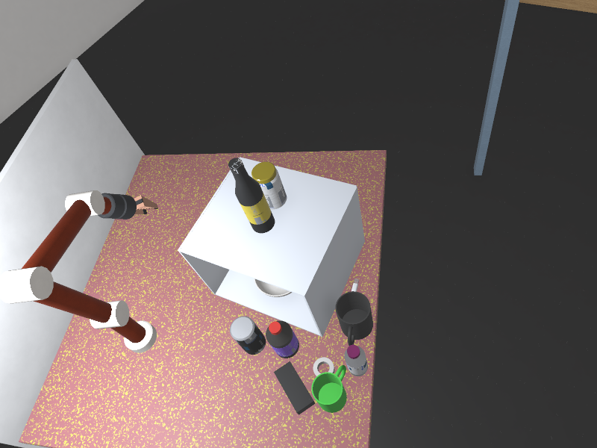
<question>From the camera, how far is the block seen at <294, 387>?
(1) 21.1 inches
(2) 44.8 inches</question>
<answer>2</answer>
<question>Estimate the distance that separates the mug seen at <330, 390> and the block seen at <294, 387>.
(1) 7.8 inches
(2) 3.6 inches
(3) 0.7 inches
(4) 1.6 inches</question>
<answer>2</answer>
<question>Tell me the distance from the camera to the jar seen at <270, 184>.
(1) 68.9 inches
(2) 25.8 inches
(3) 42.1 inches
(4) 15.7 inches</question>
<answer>3</answer>
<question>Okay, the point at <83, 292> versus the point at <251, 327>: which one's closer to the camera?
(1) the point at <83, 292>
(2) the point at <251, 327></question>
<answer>2</answer>
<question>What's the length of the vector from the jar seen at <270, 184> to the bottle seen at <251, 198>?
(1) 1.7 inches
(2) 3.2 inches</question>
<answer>2</answer>
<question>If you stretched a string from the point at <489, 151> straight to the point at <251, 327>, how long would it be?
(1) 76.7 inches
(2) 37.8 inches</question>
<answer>1</answer>
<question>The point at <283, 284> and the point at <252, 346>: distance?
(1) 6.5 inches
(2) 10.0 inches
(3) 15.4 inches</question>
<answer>2</answer>
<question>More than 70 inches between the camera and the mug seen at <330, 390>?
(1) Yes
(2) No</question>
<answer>2</answer>
